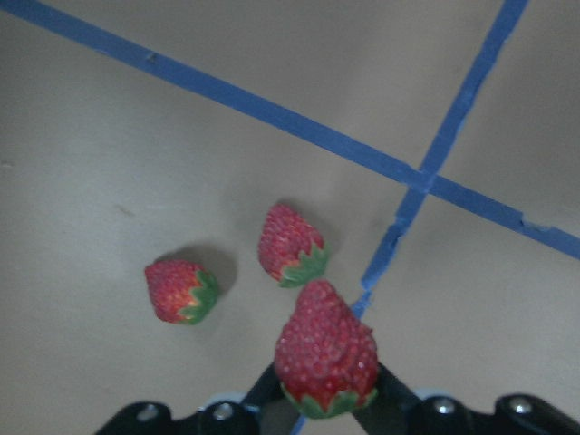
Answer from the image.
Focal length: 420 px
What's the z-distance of point 211,321 from the camera? Tell me briefly. Its depth is about 225 mm.
what depth is point 296,196 at
Tell me briefly. Around 206 mm.
Point 128,169 to point 520,48, how far? Tell me briefly. approx 188 mm
